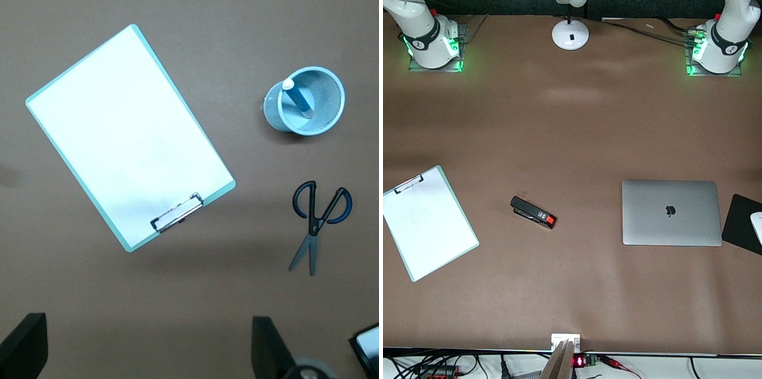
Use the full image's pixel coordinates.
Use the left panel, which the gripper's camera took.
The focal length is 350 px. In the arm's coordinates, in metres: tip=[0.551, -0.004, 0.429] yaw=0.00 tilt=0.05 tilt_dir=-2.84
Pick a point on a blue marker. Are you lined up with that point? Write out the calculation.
Blue marker: pixel (296, 99)
Where the gripper would land: (177, 199)
Offset right in the image ≈ 0.170 m
Offset up in the image ≈ 0.151 m
Image right, in the arm's axes = (cos(yaw), sin(yaw)) = (cos(0.00), sin(0.00)) = (1.000, 0.000)
Image up, in the arm's axes = (-sin(yaw), cos(yaw)) = (0.000, 1.000)
Move = offset right * image right + offset up * image up = 0.170 * (1.000, 0.000) + 0.151 * (0.000, 1.000) = (0.170, 0.151) m
New position = tip + move = (0.551, -0.004) + (0.170, 0.151) = (0.721, 0.147) m
Distance to move = sqrt(0.170^2 + 0.151^2) = 0.227 m
Lined up (within 0.02 m)? 0.227 >= 0.02, so no
